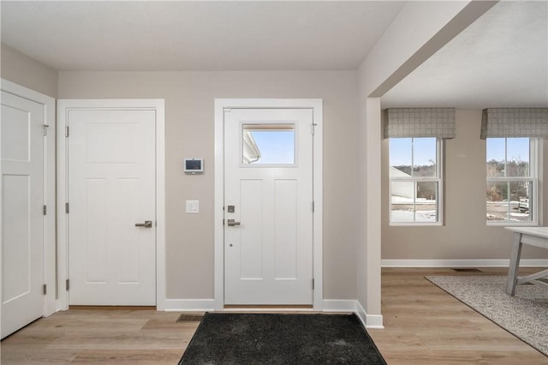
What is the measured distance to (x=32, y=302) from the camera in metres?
2.52

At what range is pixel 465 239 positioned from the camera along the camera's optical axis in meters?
4.29

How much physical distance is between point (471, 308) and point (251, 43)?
3.42m

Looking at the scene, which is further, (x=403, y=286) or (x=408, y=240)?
(x=408, y=240)

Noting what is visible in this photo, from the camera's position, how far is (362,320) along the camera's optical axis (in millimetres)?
2568

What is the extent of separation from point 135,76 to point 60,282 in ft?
7.42

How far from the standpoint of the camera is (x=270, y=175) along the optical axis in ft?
9.23

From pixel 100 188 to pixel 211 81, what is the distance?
1.59 m

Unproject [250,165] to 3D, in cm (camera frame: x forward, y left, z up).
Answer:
(280, 25, 17)

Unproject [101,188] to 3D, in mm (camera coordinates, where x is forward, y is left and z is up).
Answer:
(2791, 1790, -67)

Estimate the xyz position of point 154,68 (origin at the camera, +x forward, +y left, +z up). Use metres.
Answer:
(2.71, 1.20, 1.15)

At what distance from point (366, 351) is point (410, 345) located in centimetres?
39

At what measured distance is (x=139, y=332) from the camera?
7.82ft

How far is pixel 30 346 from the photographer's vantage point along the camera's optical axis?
217 cm

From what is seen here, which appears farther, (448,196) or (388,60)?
(448,196)

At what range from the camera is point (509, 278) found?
10.5 ft

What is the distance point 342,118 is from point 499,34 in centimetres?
135

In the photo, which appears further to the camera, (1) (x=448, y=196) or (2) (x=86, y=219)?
(1) (x=448, y=196)

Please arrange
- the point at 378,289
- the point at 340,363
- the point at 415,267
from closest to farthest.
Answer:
the point at 340,363 < the point at 378,289 < the point at 415,267

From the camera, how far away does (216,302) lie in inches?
110

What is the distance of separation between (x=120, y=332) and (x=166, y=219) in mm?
1053

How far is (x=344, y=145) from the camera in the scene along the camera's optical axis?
2803mm

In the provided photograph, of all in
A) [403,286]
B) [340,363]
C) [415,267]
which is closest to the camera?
[340,363]
